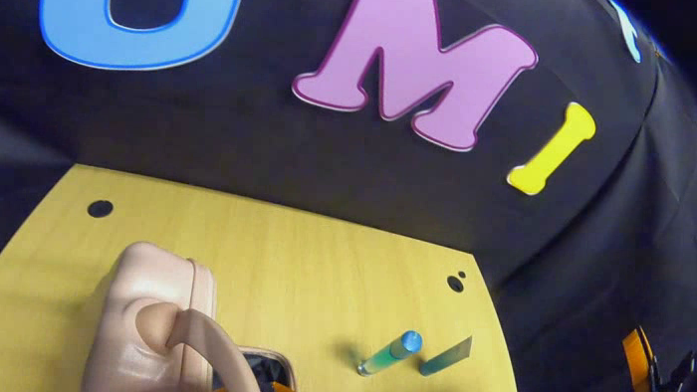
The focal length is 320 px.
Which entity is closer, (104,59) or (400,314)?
(104,59)

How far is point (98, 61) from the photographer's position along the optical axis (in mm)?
334

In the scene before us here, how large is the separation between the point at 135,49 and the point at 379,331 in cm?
67.9

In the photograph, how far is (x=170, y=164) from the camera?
0.553 meters

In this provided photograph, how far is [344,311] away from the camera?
0.554 meters

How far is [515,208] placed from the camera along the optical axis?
74.2 centimetres

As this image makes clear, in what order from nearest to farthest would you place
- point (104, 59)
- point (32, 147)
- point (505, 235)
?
point (104, 59)
point (32, 147)
point (505, 235)

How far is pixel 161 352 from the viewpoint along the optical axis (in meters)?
0.138

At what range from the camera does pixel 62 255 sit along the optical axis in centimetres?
37.7

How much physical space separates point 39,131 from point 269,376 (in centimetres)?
67.2

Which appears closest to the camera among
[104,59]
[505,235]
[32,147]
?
[104,59]

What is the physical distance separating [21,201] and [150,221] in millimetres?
377

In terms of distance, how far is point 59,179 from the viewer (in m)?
0.520

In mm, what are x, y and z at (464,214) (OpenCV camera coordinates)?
(286, 39, 744)

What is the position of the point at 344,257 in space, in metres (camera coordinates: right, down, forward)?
(-0.007, 0.147, 0.672)

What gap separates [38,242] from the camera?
368mm

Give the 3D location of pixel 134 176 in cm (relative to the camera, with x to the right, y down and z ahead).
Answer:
(-46.9, -6.8, 60.0)

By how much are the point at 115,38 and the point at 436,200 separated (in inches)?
27.55

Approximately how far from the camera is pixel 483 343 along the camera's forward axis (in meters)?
0.657

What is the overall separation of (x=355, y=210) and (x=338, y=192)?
0.075m

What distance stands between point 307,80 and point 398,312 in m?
0.516

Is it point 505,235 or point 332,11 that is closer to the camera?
point 332,11
